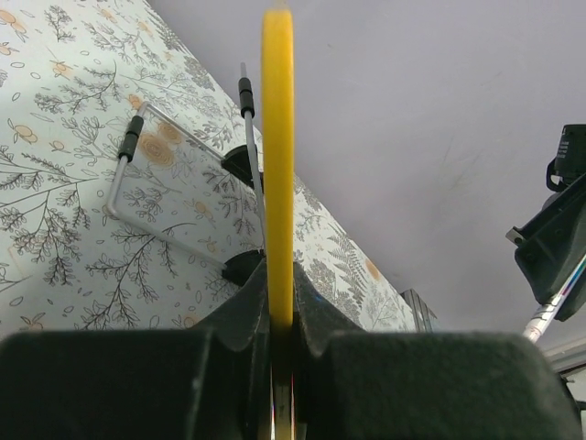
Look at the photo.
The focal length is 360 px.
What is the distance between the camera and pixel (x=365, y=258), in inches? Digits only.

23.9

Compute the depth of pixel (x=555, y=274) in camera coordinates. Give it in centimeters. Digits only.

25.7

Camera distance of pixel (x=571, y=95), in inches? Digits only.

19.6

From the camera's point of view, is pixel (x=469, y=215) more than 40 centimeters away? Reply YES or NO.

YES

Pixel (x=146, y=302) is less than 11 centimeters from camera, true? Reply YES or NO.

NO

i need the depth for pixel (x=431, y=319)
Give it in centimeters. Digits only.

71.0

